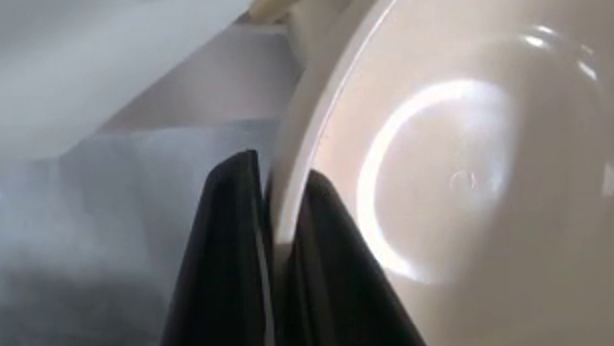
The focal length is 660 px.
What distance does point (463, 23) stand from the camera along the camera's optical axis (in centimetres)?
15.9

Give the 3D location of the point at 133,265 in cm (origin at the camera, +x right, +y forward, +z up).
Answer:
(-21.6, 79.2, -11.4)

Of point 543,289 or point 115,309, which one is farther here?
point 115,309

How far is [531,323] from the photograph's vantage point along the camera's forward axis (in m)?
0.184

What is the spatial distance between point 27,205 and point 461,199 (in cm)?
65.4

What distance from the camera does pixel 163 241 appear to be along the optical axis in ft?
2.690

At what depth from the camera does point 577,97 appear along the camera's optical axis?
0.594 ft

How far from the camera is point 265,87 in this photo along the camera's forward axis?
0.772 m

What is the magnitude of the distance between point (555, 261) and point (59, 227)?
663 millimetres

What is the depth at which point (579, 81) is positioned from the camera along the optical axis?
0.180 meters

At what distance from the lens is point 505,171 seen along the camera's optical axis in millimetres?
183

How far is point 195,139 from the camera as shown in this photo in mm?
867

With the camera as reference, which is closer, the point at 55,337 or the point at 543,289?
the point at 543,289

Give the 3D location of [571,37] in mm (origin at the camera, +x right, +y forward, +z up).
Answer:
(65, 174, 33)

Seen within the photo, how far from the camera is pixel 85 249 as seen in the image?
75.9 centimetres

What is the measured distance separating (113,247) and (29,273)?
106mm

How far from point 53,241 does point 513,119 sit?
0.665m

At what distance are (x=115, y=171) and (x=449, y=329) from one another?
0.673 m

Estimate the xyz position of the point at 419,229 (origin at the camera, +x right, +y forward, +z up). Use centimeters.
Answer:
(2.9, 17.8, -1.5)

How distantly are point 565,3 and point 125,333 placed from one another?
711 mm
